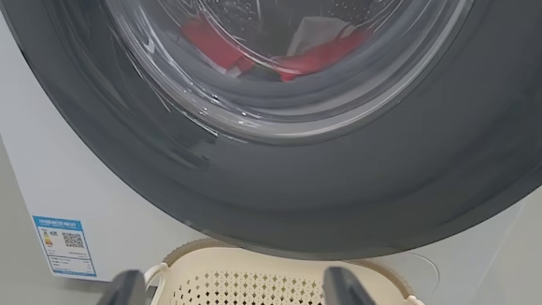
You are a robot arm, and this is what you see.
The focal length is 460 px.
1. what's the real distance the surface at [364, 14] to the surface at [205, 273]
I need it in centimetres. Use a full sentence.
The actual distance between the surface at [364, 14] and the surface at [205, 273] is close to 34.0 cm.
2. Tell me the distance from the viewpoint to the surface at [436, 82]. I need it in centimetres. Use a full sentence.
The estimated depth of the surface at [436, 82] from the camera is 42.6 cm.
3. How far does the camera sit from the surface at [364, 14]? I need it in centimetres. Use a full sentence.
The surface at [364, 14] appears at a camera distance of 47.6 cm.
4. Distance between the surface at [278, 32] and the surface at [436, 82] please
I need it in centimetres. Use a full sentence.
The vector from the surface at [278, 32] to the surface at [436, 82] has a length of 17.1 cm.
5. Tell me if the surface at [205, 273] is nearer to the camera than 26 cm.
no
